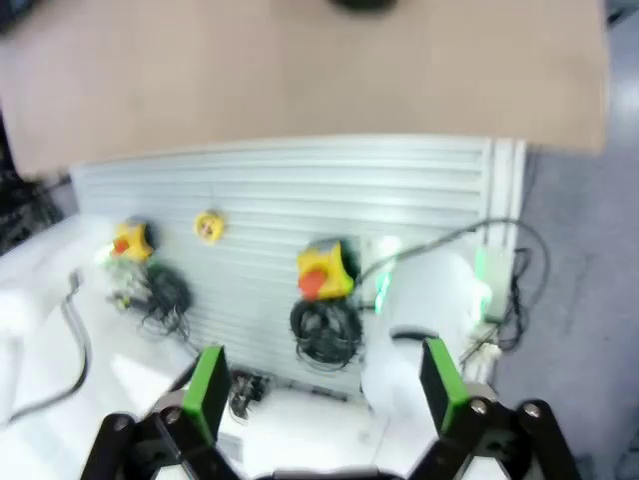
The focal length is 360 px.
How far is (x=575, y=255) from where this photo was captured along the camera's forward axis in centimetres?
113.0

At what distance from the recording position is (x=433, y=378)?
12.4 cm

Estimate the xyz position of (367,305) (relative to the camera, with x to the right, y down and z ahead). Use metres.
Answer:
(0.086, 0.100, 0.629)

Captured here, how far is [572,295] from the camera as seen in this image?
3.914 ft

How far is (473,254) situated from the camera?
1.700 ft

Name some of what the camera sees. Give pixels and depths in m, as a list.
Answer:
- slatted grey panel [300,190]: 0.601 m

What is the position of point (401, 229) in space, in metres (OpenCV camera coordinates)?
(0.130, -0.030, 0.560)

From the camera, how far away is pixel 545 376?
139.3cm

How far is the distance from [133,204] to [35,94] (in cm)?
36.5

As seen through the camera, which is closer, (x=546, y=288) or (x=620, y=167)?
(x=620, y=167)

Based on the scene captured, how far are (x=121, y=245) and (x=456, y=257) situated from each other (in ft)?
2.27

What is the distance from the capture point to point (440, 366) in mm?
121

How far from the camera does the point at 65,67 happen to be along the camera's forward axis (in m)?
0.49

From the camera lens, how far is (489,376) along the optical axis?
2.093 feet

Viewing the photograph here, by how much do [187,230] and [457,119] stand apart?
0.61m

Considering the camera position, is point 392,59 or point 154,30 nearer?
point 392,59

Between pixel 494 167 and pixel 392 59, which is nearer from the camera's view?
pixel 392 59

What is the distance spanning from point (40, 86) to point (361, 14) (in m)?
0.67
